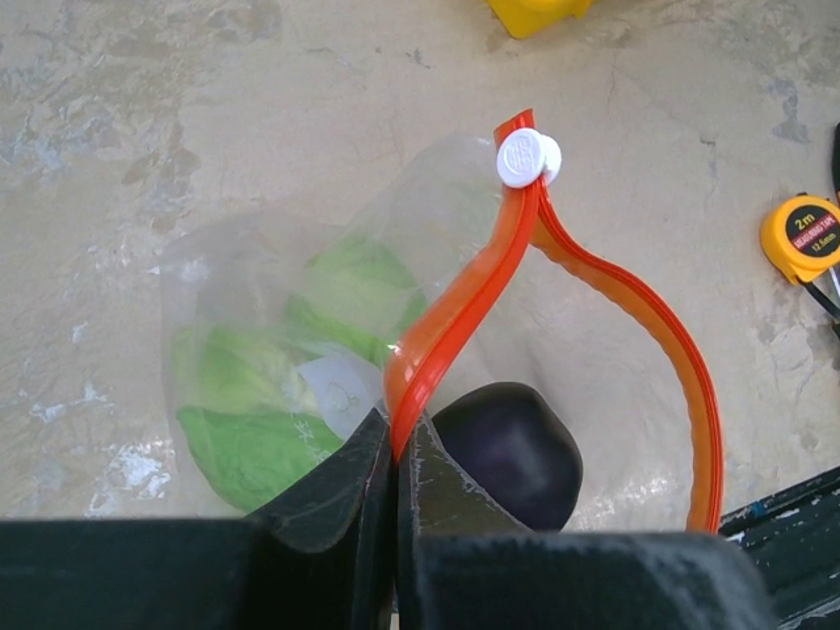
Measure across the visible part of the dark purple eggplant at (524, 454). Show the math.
Actual span ≈ 6.9 cm
Endpoints: (464, 395), (574, 504)
Apparent span = √((574 − 464)² + (504 − 395)²) = 155 px
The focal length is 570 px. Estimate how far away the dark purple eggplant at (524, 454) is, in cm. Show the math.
Distance = focal length × actual span / apparent span = 570 × 6.9 / 155 = 25.4 cm
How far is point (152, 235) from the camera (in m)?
0.354
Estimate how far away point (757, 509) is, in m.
0.384
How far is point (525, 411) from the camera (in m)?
0.256
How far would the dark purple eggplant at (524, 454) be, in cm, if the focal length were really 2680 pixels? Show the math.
Distance = focal length × actual span / apparent span = 2680 × 6.9 / 155 = 119.3 cm
